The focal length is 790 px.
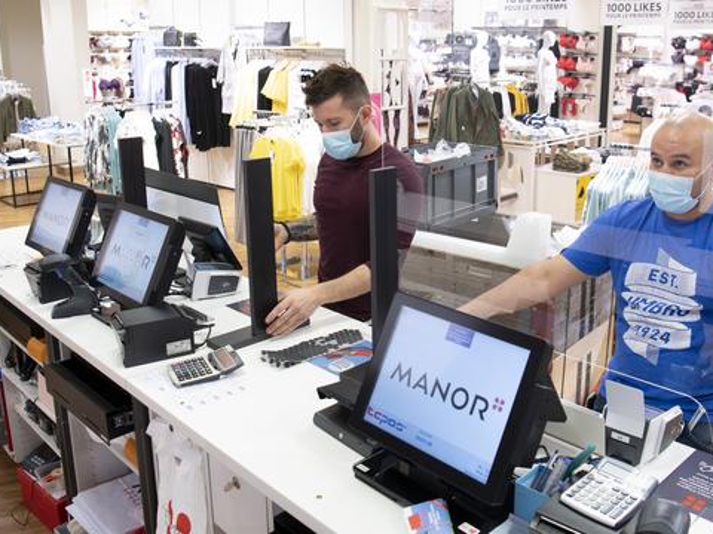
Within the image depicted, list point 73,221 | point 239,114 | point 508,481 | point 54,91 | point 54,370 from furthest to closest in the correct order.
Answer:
point 54,91 → point 239,114 → point 73,221 → point 54,370 → point 508,481

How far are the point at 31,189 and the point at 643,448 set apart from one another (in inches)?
387

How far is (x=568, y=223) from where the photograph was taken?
213cm

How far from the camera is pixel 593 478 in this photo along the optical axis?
1.48 meters

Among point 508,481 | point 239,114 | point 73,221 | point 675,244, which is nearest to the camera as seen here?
point 508,481

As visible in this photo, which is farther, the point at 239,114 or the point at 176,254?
the point at 239,114

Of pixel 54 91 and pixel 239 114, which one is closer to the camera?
pixel 239 114

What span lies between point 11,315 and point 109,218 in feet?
1.72

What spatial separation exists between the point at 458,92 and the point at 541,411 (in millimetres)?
1660

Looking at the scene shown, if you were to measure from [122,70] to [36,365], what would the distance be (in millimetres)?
9076

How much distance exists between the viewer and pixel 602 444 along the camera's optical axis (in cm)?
165

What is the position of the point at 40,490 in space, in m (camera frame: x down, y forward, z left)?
(0.86, 3.09, 1.21)

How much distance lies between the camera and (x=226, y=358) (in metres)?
2.27

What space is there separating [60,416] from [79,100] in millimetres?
9387

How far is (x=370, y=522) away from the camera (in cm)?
151

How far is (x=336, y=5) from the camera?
796cm

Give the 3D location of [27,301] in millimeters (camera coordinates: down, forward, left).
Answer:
(126, 2898, 1183)

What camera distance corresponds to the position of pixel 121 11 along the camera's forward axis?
11329 mm

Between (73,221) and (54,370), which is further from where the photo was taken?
(73,221)

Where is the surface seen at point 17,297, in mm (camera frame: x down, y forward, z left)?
(112, 2957, 1245)

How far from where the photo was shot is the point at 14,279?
3.18 metres

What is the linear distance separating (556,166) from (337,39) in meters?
5.94

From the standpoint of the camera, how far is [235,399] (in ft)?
6.83
